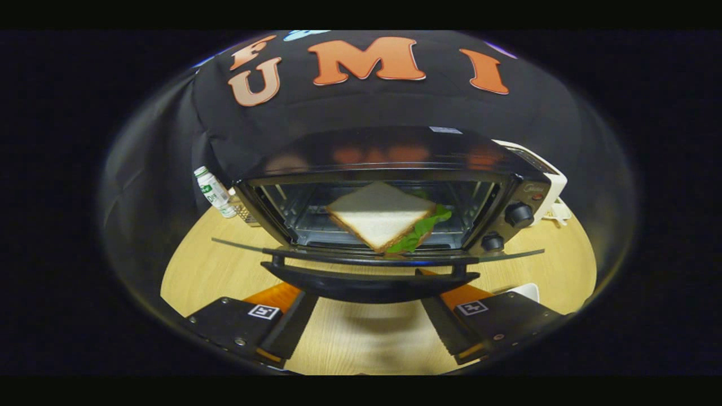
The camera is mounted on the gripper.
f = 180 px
The camera sees the table seen at (366,344) at a depth of 18.1 centimetres.
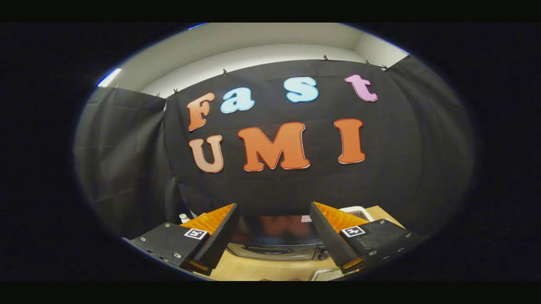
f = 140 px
The camera sees the spot at pixel (236,88) at a depth of 79.1 centimetres.
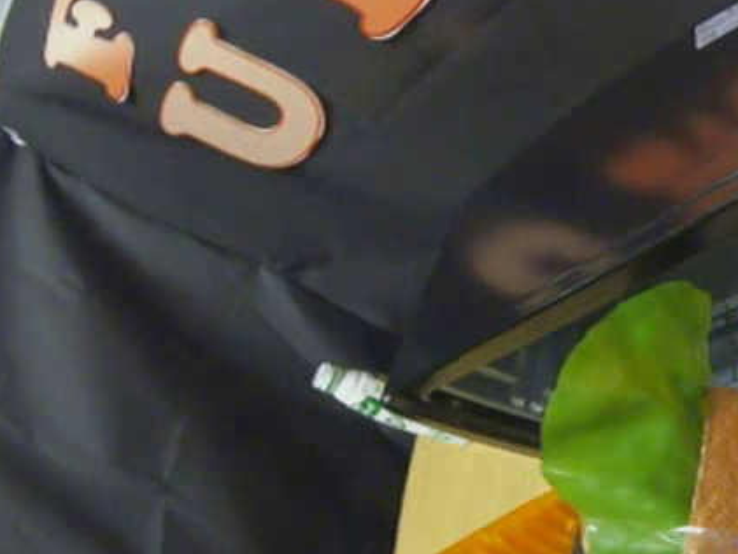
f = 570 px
The camera sees the sandwich seen at (682,491) at a depth of 8.1 centimetres.
